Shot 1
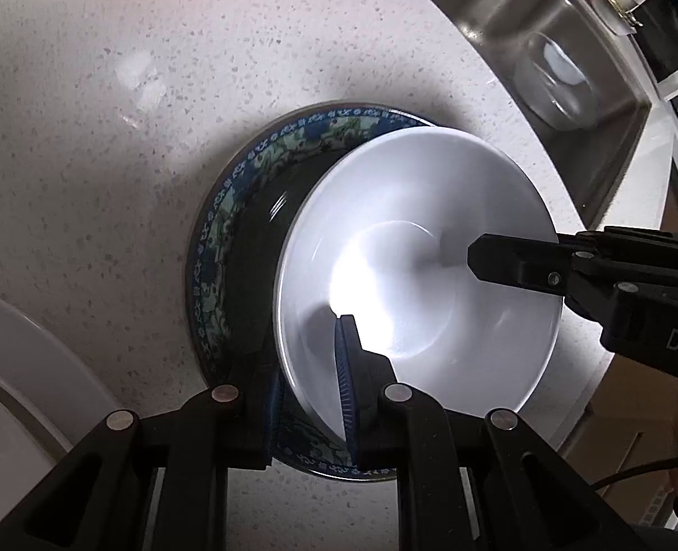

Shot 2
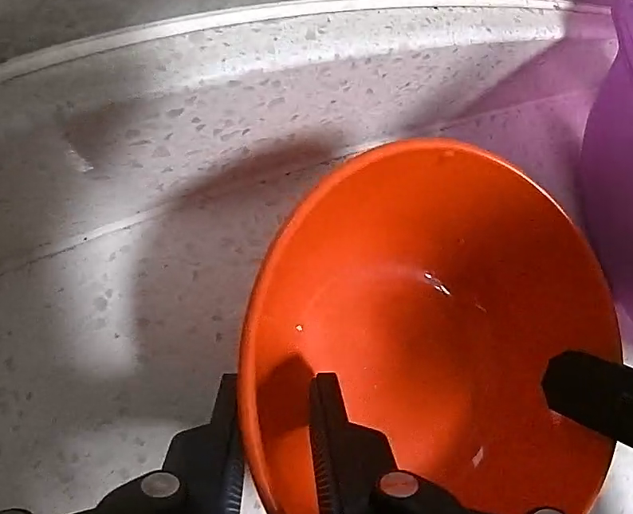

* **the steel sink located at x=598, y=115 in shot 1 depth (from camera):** 56.0cm
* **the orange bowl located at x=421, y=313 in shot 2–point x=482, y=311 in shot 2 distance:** 2.3cm
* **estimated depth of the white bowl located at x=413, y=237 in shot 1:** 14.3cm
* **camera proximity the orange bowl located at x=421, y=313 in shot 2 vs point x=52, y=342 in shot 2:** point x=52, y=342 in shot 2
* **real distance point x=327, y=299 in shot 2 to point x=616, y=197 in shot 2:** 12.7cm
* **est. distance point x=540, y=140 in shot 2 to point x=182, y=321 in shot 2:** 18.4cm
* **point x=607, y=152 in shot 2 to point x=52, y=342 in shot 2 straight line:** 21.2cm
